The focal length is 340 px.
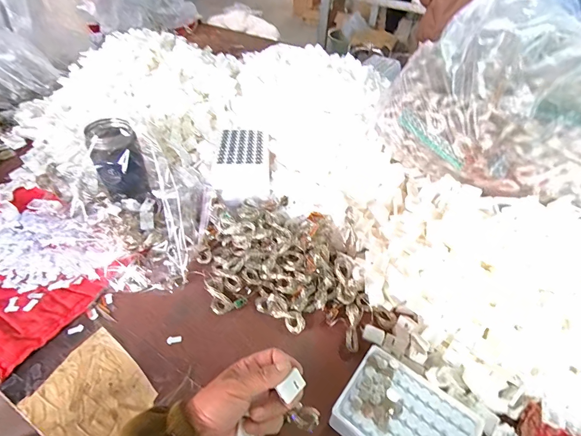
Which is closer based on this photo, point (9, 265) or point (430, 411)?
point (430, 411)

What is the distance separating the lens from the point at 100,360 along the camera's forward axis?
40.2cm

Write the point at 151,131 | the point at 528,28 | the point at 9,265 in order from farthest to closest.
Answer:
1. the point at 151,131
2. the point at 9,265
3. the point at 528,28

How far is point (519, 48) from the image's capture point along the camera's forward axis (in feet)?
1.305

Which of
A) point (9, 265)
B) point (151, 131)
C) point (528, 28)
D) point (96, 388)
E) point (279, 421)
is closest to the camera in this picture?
point (279, 421)

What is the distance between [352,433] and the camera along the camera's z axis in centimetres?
34.0

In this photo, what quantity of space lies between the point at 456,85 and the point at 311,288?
32.4 cm

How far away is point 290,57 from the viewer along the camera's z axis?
78.7 cm

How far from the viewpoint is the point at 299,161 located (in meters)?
0.600

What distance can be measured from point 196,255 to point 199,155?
229 millimetres

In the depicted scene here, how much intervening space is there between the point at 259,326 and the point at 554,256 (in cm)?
37.7

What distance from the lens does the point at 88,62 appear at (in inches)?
29.58

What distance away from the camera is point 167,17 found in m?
1.299

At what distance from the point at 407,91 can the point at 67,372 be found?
57.1 centimetres

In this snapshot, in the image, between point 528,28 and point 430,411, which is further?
point 528,28

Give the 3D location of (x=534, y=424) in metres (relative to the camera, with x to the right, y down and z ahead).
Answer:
(0.264, 0.224, 0.364)

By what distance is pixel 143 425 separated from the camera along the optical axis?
0.299 m

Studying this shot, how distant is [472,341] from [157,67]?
0.742 meters

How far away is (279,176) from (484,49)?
34.1cm

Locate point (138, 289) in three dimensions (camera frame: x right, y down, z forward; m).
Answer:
(-0.214, 0.101, 0.472)

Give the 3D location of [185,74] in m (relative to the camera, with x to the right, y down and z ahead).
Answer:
(-0.220, -0.301, 0.703)

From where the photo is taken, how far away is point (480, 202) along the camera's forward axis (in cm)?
46.0

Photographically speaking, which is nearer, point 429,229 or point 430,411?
point 430,411
